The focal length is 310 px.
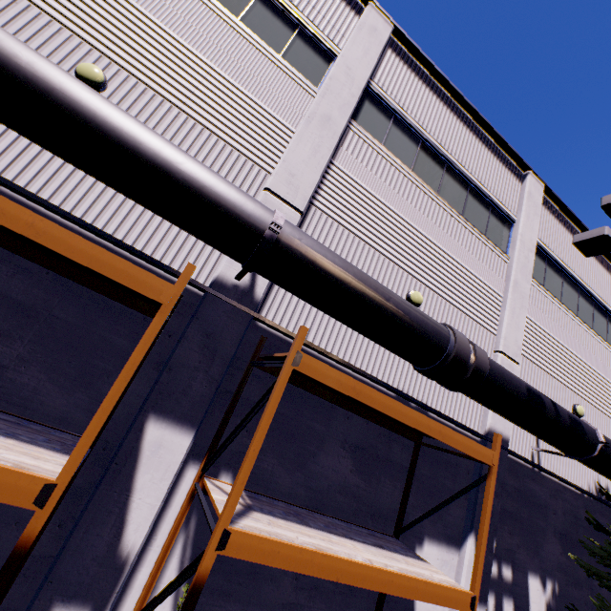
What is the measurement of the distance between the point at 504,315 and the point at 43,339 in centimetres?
1114

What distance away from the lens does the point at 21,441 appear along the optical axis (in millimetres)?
3490

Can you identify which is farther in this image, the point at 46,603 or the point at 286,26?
the point at 286,26

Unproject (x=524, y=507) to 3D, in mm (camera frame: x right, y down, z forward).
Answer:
(6180, 5695, 8617)

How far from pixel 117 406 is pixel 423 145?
10377 mm

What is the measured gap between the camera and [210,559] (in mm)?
3357

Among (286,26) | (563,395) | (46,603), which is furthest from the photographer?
(563,395)

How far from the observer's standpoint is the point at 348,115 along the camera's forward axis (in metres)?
7.79

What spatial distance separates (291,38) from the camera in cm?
776

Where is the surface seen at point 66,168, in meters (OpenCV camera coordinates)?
(-3.94, -2.26, 5.03)

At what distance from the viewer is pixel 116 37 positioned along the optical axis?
5.74 m

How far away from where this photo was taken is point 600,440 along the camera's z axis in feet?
26.0

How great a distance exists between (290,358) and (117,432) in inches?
120

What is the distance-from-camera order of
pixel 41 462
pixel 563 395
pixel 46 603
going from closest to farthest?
pixel 41 462 < pixel 46 603 < pixel 563 395

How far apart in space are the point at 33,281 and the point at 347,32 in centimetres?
982

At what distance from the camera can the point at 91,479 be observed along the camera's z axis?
4520 millimetres

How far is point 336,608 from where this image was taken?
19.1 feet

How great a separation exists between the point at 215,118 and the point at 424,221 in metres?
5.96

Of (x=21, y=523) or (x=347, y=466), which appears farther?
(x=347, y=466)

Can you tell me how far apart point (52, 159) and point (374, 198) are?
21.9 ft

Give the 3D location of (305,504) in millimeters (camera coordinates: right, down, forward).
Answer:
(9, 3830, 5879)

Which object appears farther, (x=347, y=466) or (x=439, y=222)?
(x=439, y=222)

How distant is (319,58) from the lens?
8117 millimetres
